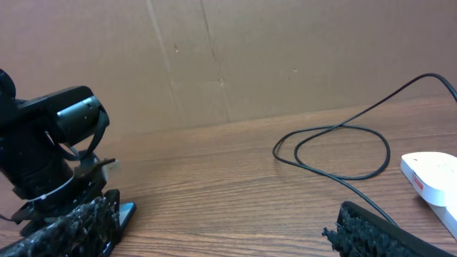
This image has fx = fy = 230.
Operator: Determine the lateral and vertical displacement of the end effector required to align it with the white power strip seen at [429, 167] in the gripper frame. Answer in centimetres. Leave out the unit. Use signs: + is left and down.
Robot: (-25.5, 9.5)
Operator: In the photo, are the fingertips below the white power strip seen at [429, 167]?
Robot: yes
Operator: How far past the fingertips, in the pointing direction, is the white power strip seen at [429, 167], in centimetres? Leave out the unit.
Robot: 17.2
